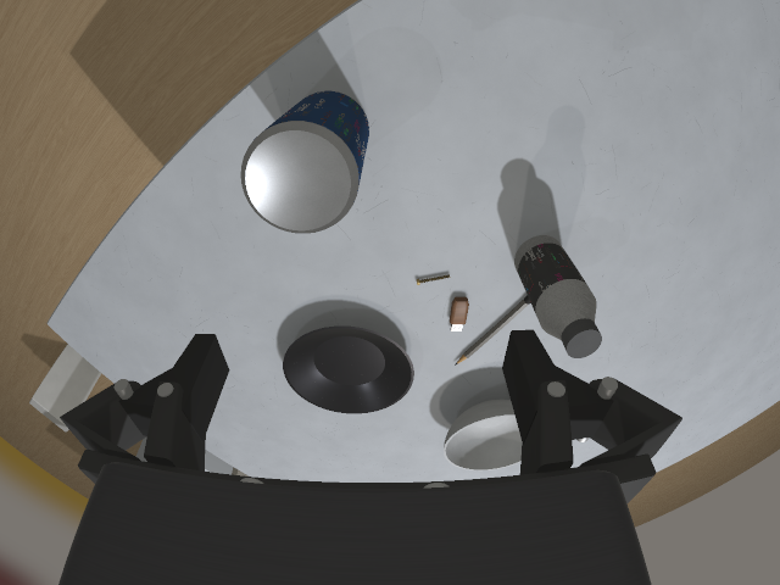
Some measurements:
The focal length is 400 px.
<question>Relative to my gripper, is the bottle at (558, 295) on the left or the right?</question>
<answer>Right.</answer>
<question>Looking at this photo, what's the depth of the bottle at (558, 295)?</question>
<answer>290 millimetres.</answer>
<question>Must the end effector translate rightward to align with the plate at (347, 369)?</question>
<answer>Nope.</answer>
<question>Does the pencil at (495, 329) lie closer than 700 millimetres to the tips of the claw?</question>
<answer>Yep.</answer>
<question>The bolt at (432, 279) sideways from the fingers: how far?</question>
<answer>Right: 50 millimetres.</answer>
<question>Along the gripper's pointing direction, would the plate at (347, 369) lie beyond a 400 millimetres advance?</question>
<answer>Nope.</answer>
